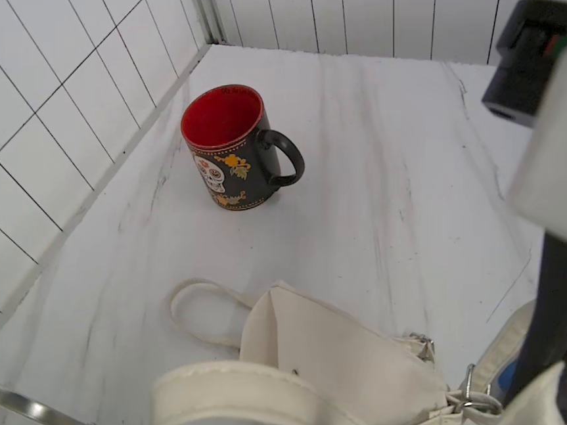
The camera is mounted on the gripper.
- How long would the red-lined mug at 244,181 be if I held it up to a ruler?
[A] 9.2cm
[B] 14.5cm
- [B]
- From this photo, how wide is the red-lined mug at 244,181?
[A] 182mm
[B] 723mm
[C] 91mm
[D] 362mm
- [C]
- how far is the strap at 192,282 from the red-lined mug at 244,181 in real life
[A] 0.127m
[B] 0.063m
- [A]
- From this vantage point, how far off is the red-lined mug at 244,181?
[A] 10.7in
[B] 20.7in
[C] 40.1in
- [B]
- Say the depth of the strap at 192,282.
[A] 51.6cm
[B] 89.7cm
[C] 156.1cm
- [A]
